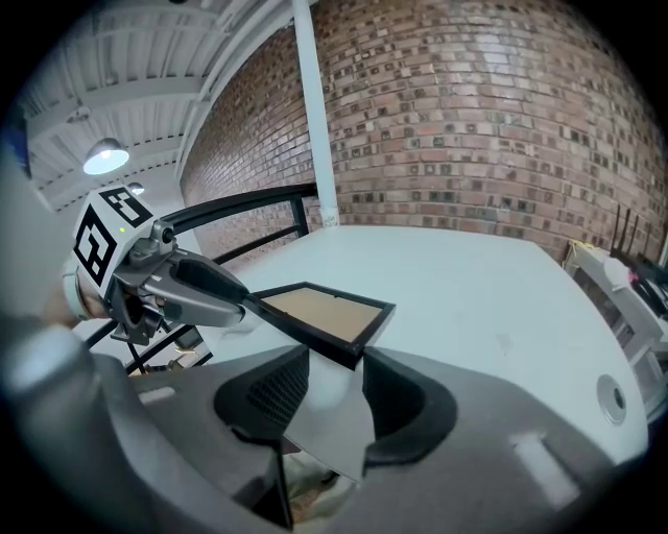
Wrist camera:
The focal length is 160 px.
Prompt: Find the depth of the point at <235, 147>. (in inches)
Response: 46.8 inches

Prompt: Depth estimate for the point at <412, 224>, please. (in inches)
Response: 29.1 inches

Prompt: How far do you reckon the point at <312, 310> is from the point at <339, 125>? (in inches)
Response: 38.1 inches

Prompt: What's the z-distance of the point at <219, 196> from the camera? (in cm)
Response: 178.2 centimetres

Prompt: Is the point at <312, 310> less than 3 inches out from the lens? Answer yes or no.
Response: no

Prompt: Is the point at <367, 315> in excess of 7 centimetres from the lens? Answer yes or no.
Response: yes

